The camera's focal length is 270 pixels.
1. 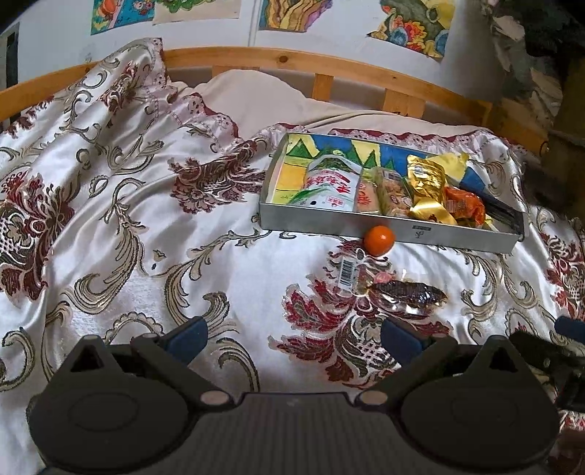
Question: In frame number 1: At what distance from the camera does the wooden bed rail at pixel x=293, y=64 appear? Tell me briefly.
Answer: 54.5 centimeters, roughly.

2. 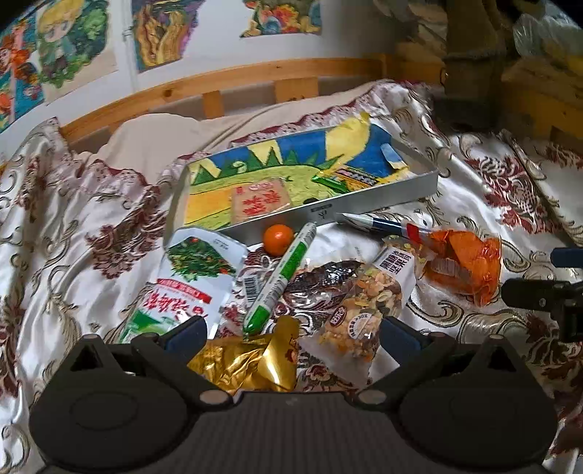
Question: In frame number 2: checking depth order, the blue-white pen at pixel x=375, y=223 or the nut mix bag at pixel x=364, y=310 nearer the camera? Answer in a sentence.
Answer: The closer one is the nut mix bag.

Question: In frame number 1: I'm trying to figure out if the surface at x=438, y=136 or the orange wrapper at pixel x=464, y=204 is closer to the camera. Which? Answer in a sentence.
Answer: The orange wrapper at pixel x=464, y=204 is closer.

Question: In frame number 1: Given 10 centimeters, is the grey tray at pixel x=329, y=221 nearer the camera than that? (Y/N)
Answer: N

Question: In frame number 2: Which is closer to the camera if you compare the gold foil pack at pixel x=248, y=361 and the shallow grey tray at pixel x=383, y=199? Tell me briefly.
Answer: The gold foil pack, it seems.

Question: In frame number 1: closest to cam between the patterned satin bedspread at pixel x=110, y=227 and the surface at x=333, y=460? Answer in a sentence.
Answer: The surface at x=333, y=460 is closer.

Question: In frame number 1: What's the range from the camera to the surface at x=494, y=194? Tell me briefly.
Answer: About 41.4 centimeters from the camera.

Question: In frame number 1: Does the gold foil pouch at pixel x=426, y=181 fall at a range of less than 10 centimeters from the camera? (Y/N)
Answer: N

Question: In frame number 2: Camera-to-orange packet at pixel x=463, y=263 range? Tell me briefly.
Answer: Maybe 20.1 centimeters.

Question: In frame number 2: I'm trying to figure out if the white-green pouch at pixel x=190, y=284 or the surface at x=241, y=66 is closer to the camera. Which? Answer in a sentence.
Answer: The white-green pouch at pixel x=190, y=284 sits closer.

